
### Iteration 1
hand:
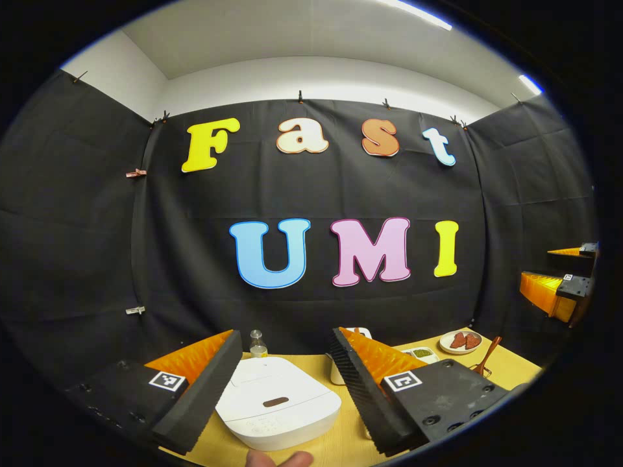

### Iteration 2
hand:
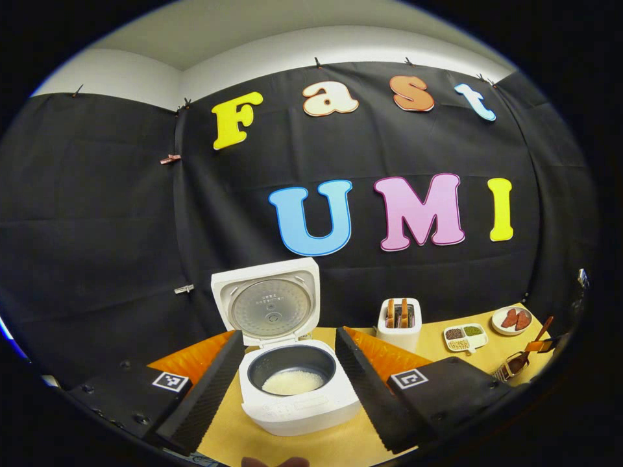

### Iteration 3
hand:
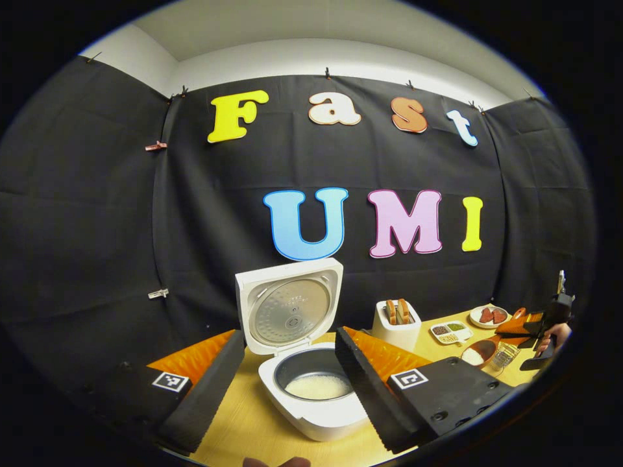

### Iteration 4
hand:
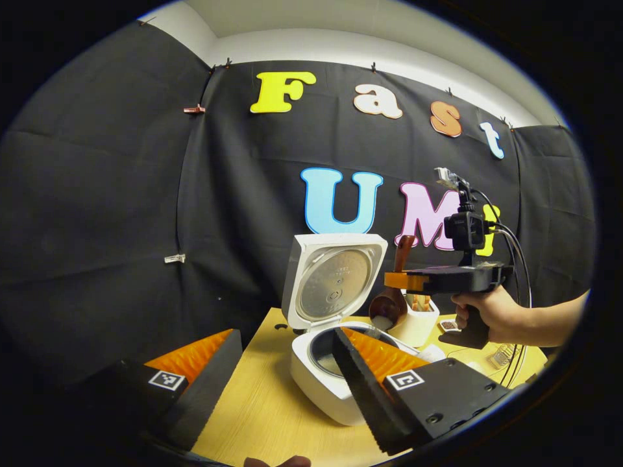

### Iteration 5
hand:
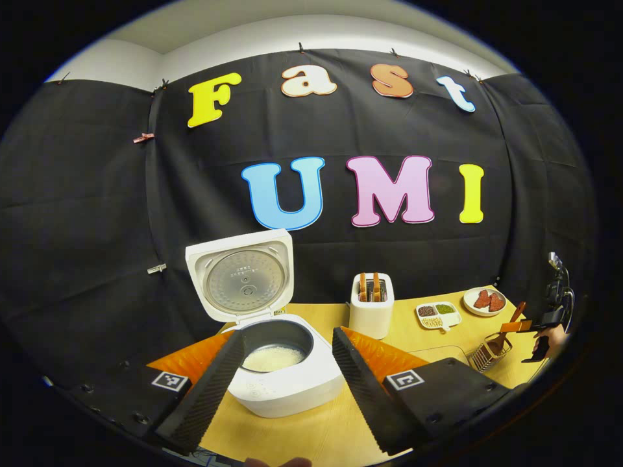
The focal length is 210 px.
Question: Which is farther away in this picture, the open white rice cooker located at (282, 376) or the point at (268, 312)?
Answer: the point at (268, 312)

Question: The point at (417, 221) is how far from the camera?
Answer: approximately 757mm

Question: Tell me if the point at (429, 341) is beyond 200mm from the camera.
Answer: yes

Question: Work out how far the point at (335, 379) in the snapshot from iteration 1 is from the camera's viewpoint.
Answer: approximately 491mm

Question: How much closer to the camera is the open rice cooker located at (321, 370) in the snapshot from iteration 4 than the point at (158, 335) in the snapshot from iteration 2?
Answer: 322mm

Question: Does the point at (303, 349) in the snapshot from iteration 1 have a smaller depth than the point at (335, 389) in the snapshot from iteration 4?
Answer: no

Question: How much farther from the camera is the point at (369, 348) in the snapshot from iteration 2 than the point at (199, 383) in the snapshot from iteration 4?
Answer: 44mm

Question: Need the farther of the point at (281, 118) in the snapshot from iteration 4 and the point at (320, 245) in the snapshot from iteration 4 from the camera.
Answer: the point at (281, 118) in the snapshot from iteration 4

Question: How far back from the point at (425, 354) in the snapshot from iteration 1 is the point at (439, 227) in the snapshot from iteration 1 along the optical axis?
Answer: approximately 218mm

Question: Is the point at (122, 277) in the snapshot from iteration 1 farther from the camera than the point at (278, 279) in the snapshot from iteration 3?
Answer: yes

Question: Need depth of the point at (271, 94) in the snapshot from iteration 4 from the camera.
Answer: approximately 712mm

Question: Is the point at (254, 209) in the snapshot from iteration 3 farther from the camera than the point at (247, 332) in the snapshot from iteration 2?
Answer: yes

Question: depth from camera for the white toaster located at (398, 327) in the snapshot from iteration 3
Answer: approximately 507mm

